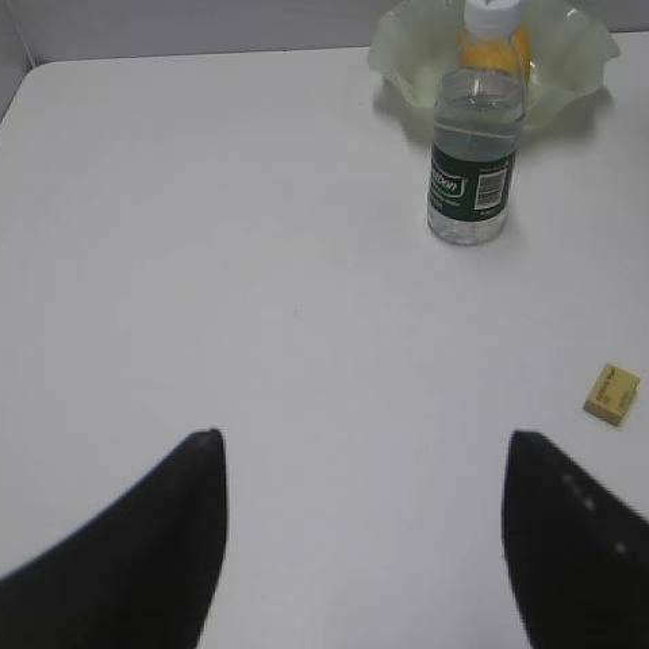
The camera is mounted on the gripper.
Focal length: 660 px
### Does reaching the bottle mean moving the hand left or right? Reply in plain English.
Horizontally, the bottle is offset from the gripper to the right.

### I want to know the distance between the gripper fingertips and the loose eraser. A rough figure will do. Reply in plain English.
From the end effector fingertips to the loose eraser it is 31cm.

